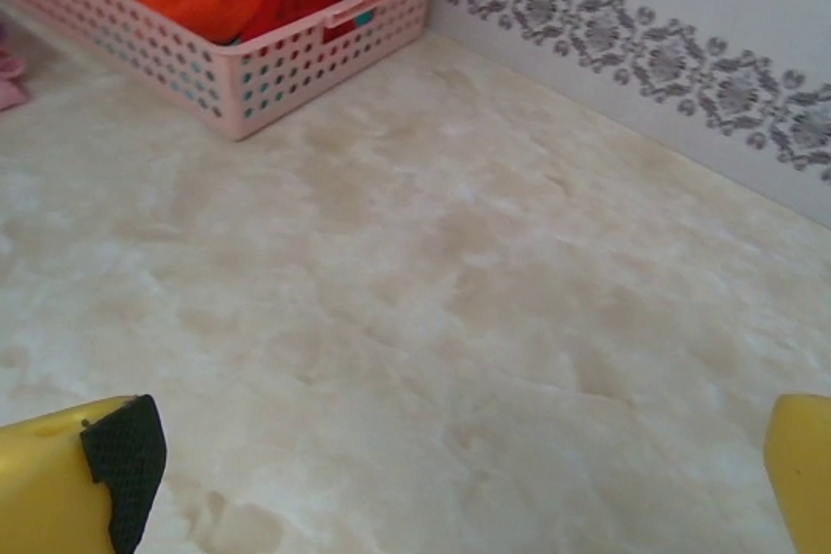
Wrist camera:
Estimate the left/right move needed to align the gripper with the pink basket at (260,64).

Left 13.6 centimetres.

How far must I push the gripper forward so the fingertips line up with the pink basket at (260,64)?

34.6 centimetres.

